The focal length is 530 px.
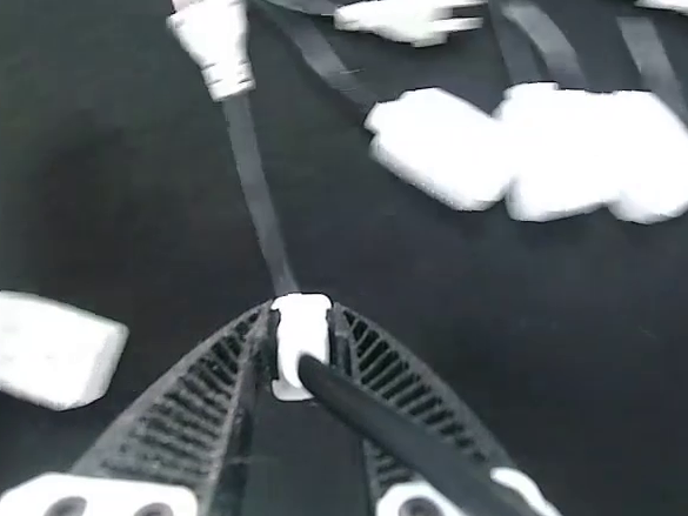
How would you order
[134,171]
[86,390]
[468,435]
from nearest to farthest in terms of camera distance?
[468,435], [86,390], [134,171]

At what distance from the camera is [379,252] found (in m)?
0.227

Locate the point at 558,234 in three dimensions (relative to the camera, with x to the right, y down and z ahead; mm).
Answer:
(92, -10, 231)

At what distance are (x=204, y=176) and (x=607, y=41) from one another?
19.0 cm

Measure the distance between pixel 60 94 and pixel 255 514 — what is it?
19.4cm

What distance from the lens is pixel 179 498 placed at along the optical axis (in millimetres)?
74

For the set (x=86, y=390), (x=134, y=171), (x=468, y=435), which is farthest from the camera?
(x=134, y=171)

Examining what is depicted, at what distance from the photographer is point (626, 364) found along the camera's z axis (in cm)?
22.6

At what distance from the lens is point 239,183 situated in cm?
22.8

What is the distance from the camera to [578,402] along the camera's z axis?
22.3cm

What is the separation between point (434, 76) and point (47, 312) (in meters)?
0.187

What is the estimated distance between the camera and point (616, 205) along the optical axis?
22.8 centimetres

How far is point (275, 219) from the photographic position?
0.743 feet

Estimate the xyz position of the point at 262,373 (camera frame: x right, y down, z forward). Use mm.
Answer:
(-18, 25, 117)

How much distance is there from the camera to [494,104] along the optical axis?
0.778 ft

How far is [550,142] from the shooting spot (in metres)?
0.220

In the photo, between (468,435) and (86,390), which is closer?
(468,435)

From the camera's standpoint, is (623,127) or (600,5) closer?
(623,127)

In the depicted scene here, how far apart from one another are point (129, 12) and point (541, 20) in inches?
7.26

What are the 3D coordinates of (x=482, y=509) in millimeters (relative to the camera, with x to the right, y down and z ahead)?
(18, 33, 72)

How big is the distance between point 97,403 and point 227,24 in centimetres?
17.0

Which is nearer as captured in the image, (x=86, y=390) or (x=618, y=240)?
(x=86, y=390)

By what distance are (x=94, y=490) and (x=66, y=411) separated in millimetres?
159
